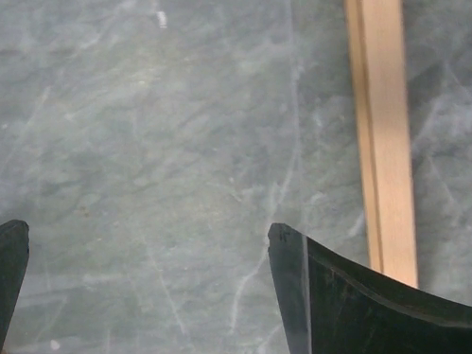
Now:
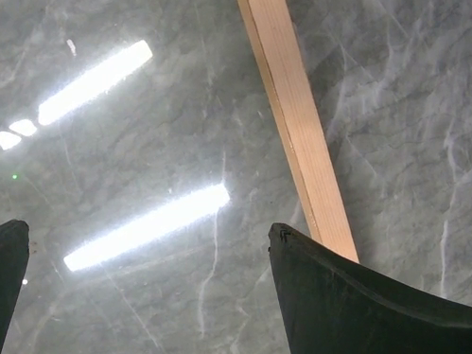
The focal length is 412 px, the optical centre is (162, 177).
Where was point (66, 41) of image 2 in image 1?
[157, 12]
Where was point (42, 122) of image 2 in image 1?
[116, 90]
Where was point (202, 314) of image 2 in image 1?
[237, 310]
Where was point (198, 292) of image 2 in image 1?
[237, 287]
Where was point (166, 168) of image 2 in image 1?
[231, 157]
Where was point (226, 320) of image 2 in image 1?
[260, 320]
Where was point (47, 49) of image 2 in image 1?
[137, 17]
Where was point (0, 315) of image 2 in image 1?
on the gripper
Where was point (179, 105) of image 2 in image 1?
[259, 95]
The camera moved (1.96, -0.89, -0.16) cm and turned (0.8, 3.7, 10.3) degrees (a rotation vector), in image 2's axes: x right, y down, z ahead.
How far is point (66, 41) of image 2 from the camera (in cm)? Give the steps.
In image 1: (157, 12)
Lens distortion: small
Without the rotation = (157, 12) rotated by (-0.8, -3.7, -10.3) degrees = (102, 24)
Disparity in x = 102 - 66 = 36 px
Pixels from centre = 102 - 162 = -60 px
Depth = (focal length * move right - pixels from centre * move ahead) / disparity = (412 * 1.96 - (-60) * (-0.16)) / 36 = (807.52 - 9.6) / 36 = 797.92 / 36 = 22.2 cm
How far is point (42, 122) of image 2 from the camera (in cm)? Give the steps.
In image 1: (116, 90)
Lens distortion: small
Without the rotation = (116, 90) rotated by (-0.8, -3.7, -10.3) degrees = (75, 107)
Disparity in x = 75 - 42 = 33 px
Pixels from centre = 75 - 162 = -87 px
Depth = (focal length * move right - pixels from centre * move ahead) / disparity = (412 * 1.96 - (-87) * (-0.16)) / 33 = (807.52 - 13.92) / 33 = 793.6 / 33 = 24.0 cm
